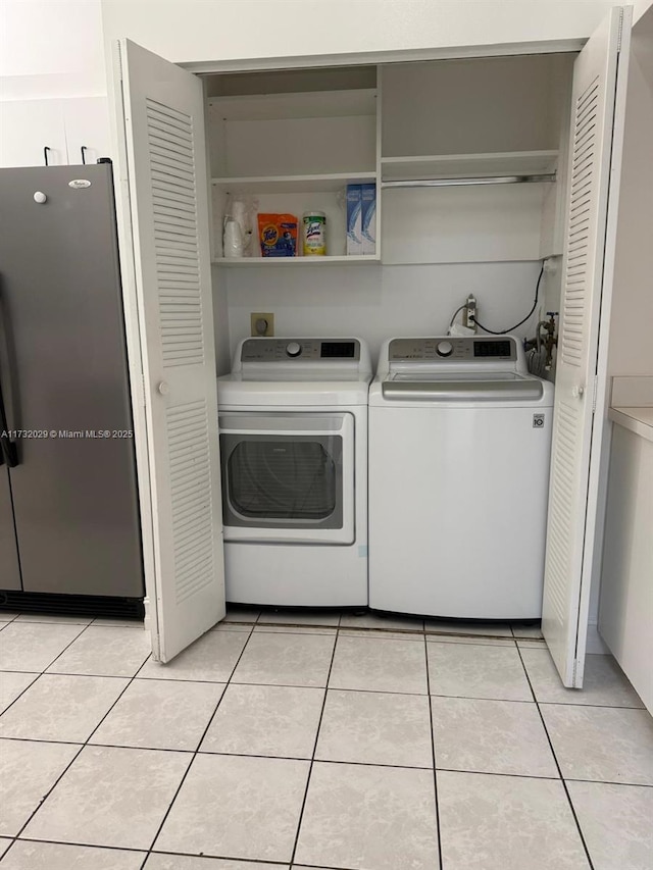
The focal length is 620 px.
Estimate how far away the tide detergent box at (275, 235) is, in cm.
275.6
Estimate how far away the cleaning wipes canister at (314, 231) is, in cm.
269.9
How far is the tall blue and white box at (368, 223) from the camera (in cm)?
259.4
